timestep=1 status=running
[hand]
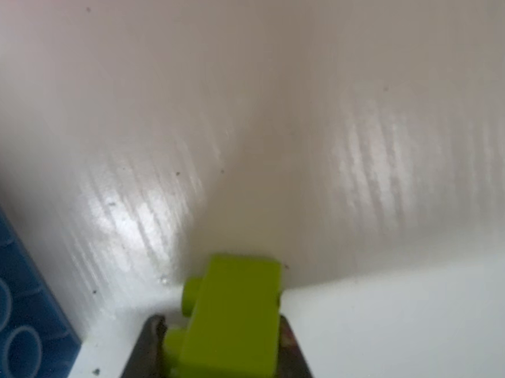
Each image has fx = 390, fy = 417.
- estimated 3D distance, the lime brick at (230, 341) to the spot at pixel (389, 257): 2.0 inches
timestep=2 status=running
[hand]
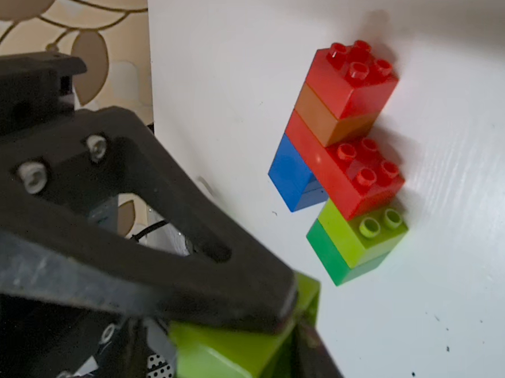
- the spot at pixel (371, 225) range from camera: 8.2 inches
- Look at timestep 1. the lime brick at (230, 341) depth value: 3.3 inches
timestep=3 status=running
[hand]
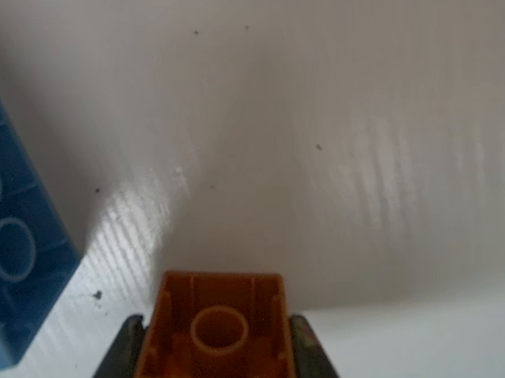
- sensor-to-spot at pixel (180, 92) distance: 3.4 inches
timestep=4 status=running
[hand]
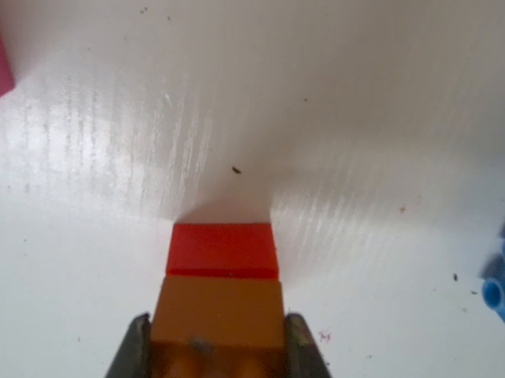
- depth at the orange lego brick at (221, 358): 3.5 inches
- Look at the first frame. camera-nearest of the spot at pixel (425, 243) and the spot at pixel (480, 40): the spot at pixel (480, 40)
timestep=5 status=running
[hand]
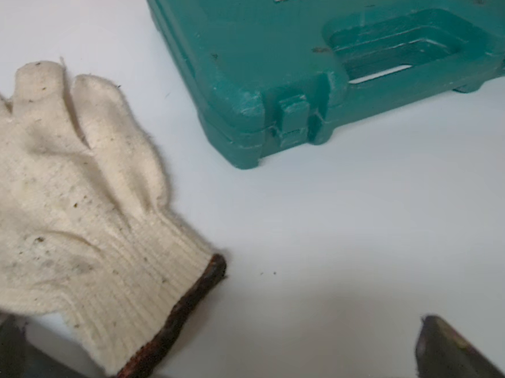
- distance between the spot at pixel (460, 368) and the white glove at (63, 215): 6.7 inches
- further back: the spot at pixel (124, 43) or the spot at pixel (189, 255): the spot at pixel (124, 43)
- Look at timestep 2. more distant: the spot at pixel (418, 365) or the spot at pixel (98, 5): the spot at pixel (98, 5)
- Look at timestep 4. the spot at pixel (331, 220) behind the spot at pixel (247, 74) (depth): 1.1 inches
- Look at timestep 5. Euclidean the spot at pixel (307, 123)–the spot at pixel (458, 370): 5.7 inches
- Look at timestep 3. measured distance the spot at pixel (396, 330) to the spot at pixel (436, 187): 1.6 inches
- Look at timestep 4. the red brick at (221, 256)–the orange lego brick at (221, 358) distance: 1.1 inches
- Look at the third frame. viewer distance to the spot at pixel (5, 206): 3.3 inches
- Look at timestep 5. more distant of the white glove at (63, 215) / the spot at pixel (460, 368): the white glove at (63, 215)
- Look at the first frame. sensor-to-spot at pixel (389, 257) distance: 4.4 inches
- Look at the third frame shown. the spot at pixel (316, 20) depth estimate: 3.3 inches
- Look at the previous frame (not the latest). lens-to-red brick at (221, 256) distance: 4.4 inches
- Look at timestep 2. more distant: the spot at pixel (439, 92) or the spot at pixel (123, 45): the spot at pixel (123, 45)
